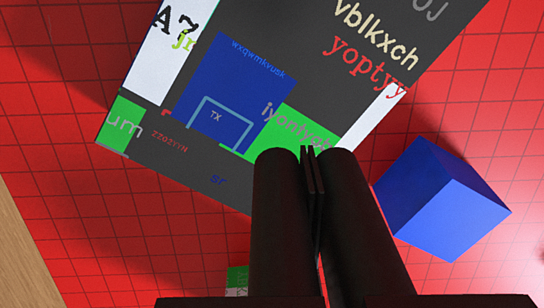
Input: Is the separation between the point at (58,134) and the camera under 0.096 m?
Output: no
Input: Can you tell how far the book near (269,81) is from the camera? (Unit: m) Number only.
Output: 0.183
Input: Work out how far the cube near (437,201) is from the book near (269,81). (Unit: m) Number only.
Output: 0.115
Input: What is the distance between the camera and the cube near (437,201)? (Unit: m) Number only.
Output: 0.206
